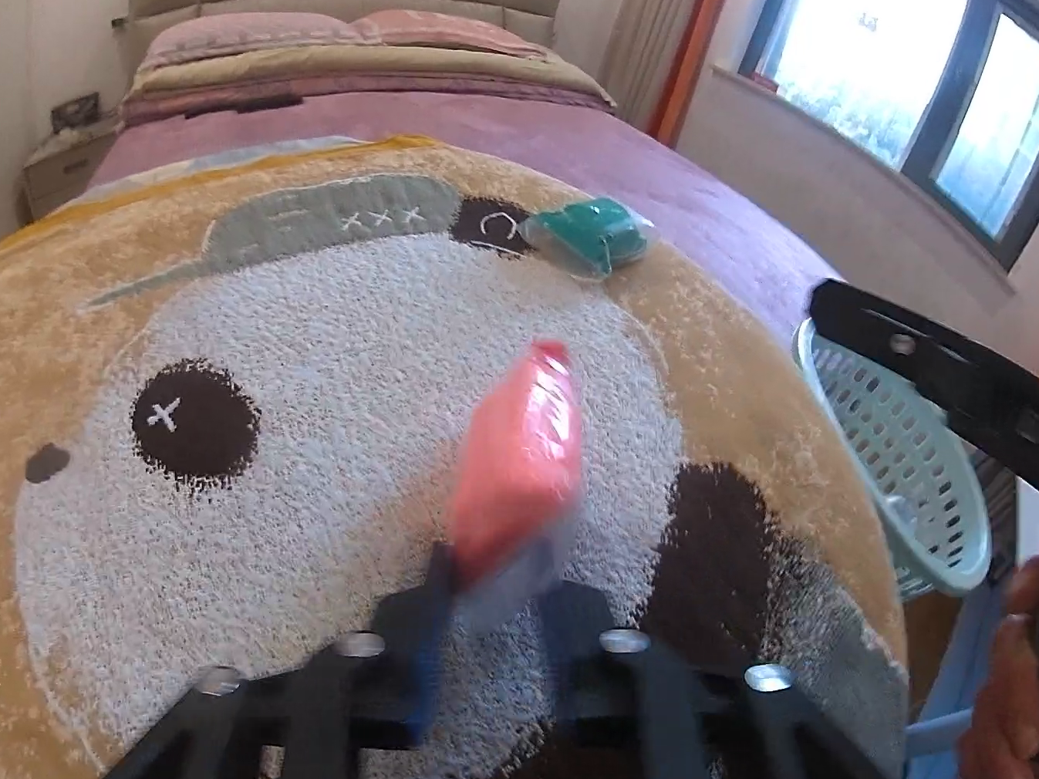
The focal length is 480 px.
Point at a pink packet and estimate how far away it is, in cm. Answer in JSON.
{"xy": [514, 508], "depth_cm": 10.4}
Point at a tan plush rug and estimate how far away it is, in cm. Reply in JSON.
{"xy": [170, 435], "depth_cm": 13.2}
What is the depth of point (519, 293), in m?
0.207
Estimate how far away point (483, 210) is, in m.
0.243
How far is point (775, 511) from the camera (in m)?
0.167
